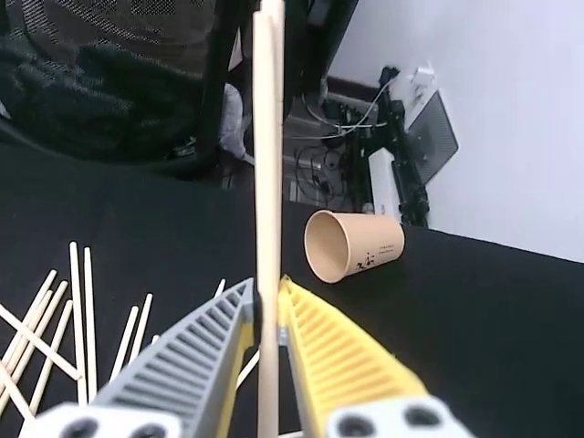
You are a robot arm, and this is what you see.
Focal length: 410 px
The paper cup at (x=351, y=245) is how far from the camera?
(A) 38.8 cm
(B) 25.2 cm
A
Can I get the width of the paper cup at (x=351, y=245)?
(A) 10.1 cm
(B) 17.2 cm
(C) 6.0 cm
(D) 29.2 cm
C
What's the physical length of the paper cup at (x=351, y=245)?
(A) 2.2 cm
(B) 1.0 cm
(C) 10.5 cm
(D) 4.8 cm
C
